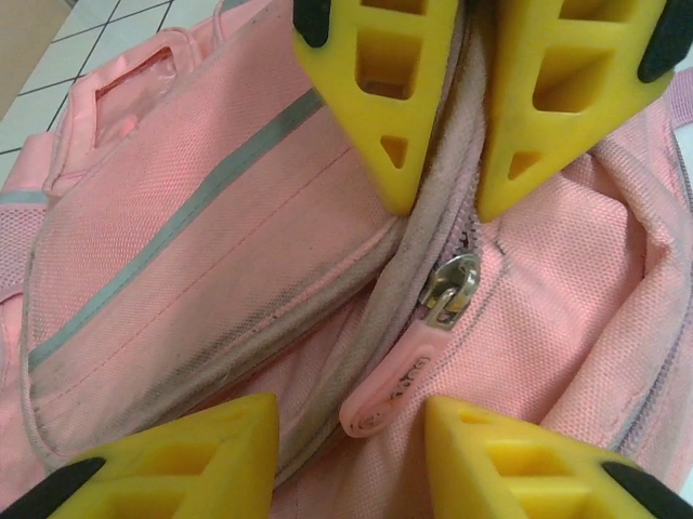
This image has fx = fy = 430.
The bag at pixel column 208, row 256 lies to the gripper's left.
The alignment correction needed for the zip at pixel column 379, row 399 in the end effector's frame is 0.006 metres right and 0.009 metres up.
For the fingertips to be even with the bag at pixel column 208, row 256, the arm must advance 0.054 metres.
